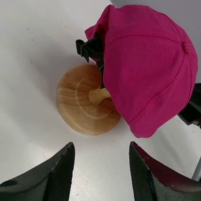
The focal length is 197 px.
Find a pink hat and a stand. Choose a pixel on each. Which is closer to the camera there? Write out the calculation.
Pink hat: at (149, 66), depth ≈ 22.4 cm
Stand: at (87, 107), depth ≈ 38.2 cm
Comparison: 22.4 < 38.2
Closer: pink hat
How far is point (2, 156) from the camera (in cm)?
31.2
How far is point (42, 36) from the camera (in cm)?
39.9
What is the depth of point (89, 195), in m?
0.378
